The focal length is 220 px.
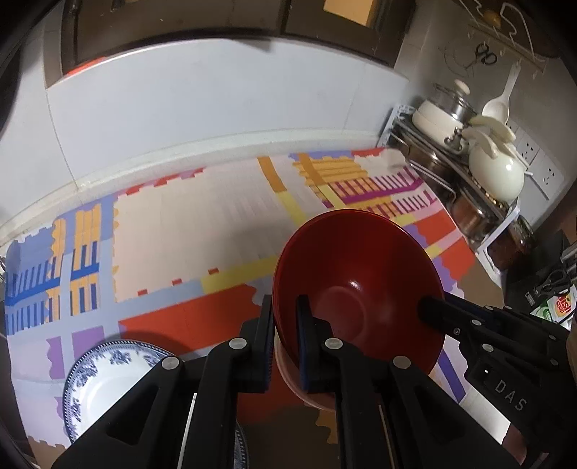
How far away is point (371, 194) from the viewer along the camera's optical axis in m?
0.423

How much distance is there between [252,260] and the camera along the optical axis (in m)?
0.288

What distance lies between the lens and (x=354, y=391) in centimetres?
5.3

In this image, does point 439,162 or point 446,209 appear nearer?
point 439,162

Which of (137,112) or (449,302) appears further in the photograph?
(137,112)

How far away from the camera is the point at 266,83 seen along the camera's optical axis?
0.306 metres

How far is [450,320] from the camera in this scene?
0.321ft

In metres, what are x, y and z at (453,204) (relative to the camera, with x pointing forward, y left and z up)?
(0.430, -0.418, 0.101)

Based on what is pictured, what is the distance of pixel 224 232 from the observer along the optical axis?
0.306 meters

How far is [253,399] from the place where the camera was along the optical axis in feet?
0.615

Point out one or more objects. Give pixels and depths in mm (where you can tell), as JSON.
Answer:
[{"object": "blue-and-white plate", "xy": [105, 382]}, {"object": "shiny red bowl", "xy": [357, 289], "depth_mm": 166}]

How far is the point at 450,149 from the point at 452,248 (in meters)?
0.233

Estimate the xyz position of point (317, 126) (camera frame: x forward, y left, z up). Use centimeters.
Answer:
(43.3, -6.9, 26.0)

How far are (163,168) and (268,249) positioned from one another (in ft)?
0.772

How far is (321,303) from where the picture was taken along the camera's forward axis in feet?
0.518

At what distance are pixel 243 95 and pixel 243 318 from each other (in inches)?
13.53

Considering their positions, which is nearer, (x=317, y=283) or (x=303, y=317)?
(x=303, y=317)

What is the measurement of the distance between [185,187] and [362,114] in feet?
1.427
